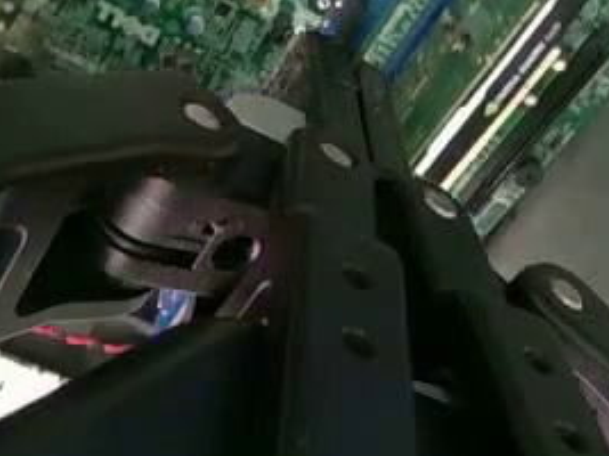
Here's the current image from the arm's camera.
Relative to the camera, is pixel (256, 35) farther off than pixel (464, 352)?
[a] No
[b] Yes
Answer: [b]
Distance from camera: which is greater, pixel (26, 370) or pixel (356, 115)?
[a] pixel (26, 370)
[b] pixel (356, 115)
Answer: [a]
Please give distance of pixel (356, 115) from pixel (256, 35).
[a] 8.4 inches
[b] 14.6 inches
Answer: [a]
Guess how far pixel (297, 10) is from the lens.
[a] 8.2 inches
[b] 4.9 inches
[c] 3.0 inches
[d] 13.5 inches
Answer: [d]
how far between pixel (297, 10) and pixel (26, 370)
[a] 28.3 inches
[b] 6.9 inches
[c] 57.2 inches
[d] 14.0 inches
Answer: [b]
From pixel (53, 26), how far is pixel (466, 19)?
[a] 6.3 inches
[b] 35.8 inches
[c] 11.2 inches
[d] 20.0 inches
Answer: [a]
